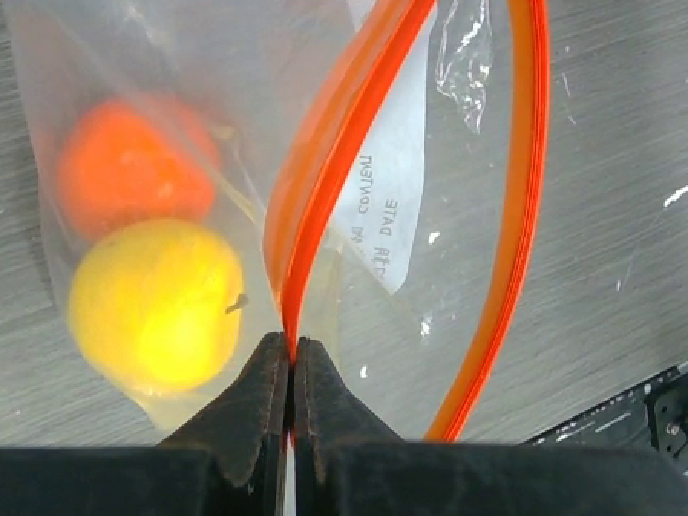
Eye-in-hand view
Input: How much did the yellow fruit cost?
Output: Can't tell from the photo
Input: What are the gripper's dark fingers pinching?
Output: The bag's orange-coloured rim
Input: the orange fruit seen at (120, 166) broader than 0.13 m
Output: no
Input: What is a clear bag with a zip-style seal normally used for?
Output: Storing food or small items
